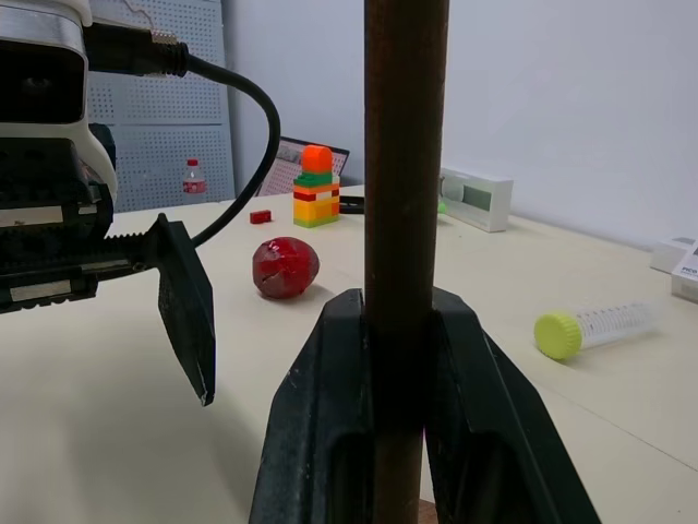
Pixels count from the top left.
Operator: Point to the rod.
Robot: (406, 164)
Operator: distance from camera to pixel (491, 376)? [centimetres] Tell me briefly.
Robot: Close to 6.5 centimetres.
Operator: Quick one: depth of pixel (386, 473)? [centimetres] Answer in a sentence.
Robot: That's 8.5 centimetres.
